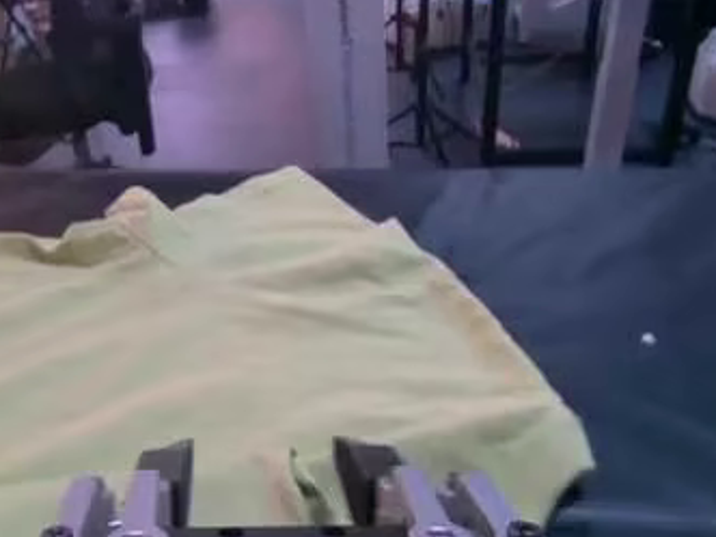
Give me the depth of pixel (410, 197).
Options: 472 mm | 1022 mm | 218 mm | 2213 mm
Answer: 472 mm
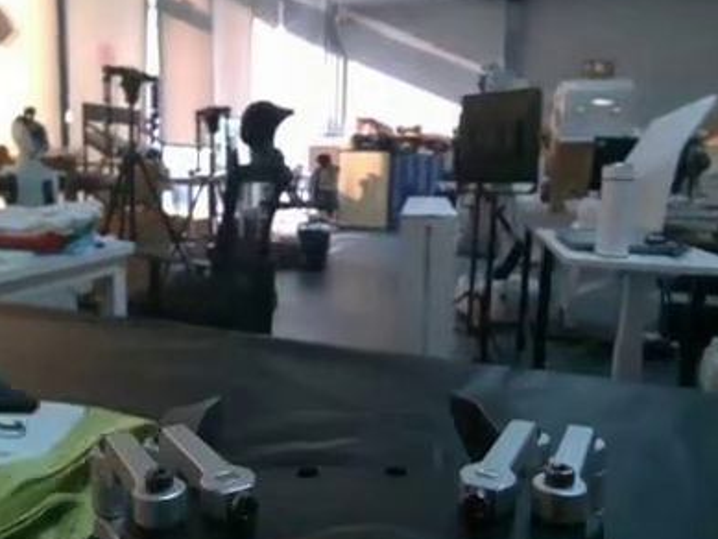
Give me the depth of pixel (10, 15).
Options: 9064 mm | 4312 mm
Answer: 4312 mm
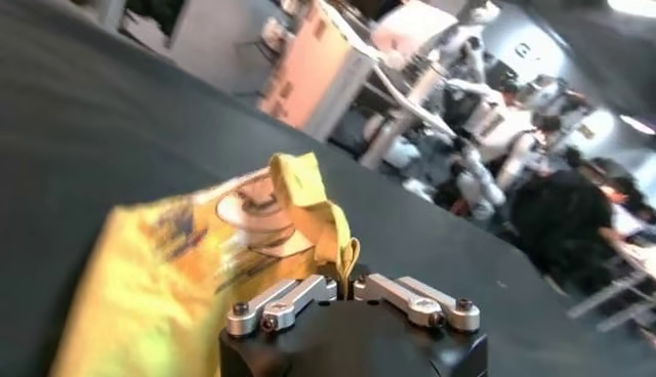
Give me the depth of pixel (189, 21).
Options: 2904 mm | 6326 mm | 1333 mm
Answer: 2904 mm
